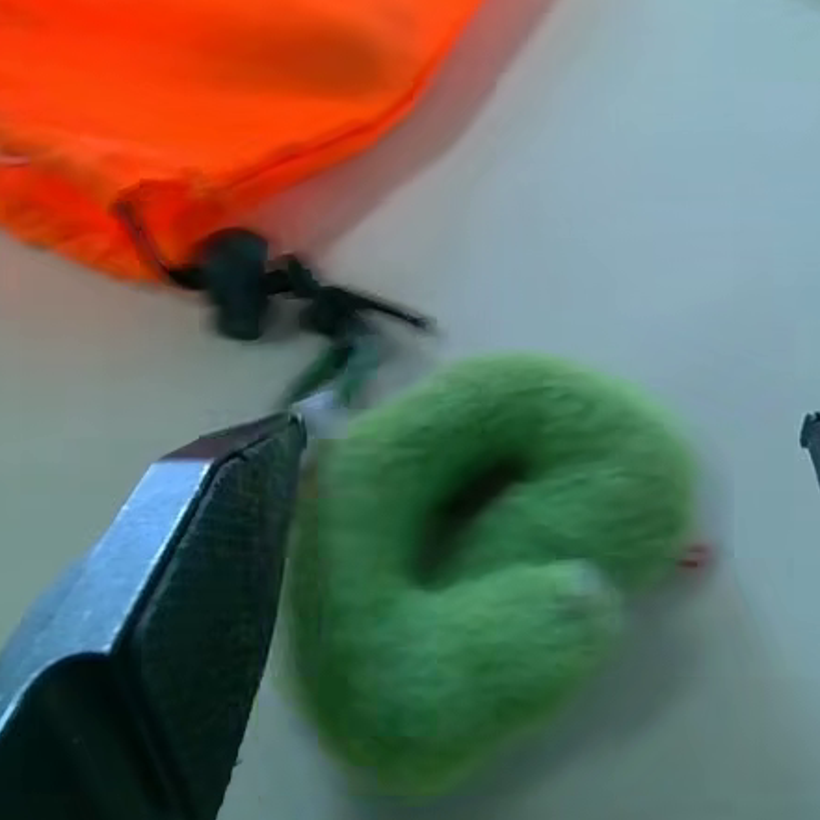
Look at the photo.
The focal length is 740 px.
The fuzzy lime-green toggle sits 9 cm from the camera.
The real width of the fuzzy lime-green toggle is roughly 6 cm.
